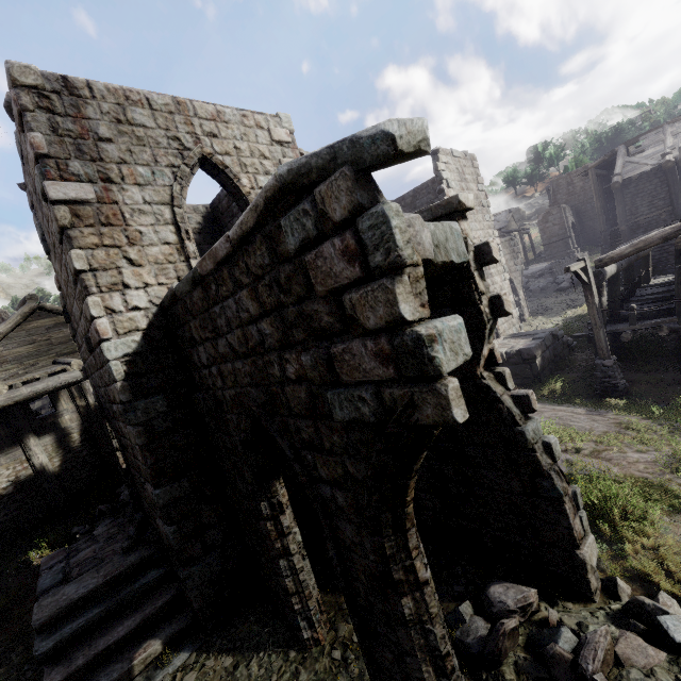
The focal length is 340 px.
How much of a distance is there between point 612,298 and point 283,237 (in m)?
16.1

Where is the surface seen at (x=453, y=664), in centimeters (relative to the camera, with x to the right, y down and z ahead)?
(118, 338, 355)

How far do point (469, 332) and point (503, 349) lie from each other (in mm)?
10472

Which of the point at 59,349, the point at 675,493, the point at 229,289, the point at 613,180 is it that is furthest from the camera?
the point at 613,180

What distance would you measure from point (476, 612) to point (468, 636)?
0.59 meters

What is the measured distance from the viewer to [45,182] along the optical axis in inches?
233

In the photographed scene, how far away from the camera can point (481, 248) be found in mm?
5406

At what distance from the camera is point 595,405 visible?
11.1 m

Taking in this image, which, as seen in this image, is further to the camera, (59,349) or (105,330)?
(59,349)

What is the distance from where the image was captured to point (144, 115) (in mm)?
7176

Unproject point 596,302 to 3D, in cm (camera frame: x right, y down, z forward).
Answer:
(865, -128, 1151)

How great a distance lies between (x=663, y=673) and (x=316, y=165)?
21.9 feet

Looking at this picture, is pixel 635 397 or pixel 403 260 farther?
pixel 635 397

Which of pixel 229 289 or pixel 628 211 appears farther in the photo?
pixel 628 211

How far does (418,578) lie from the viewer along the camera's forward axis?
134 inches

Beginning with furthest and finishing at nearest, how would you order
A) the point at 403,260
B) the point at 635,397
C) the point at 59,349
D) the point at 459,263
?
the point at 59,349 > the point at 635,397 > the point at 459,263 > the point at 403,260

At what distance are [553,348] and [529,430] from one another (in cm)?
1215

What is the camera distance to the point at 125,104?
6.96 metres

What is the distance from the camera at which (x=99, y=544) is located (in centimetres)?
912

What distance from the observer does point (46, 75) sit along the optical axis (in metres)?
6.19

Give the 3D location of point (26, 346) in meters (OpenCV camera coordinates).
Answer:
(-13.01, 0.24, 14.09)

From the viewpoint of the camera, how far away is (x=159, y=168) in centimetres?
721

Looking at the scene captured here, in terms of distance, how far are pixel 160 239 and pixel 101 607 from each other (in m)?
7.55
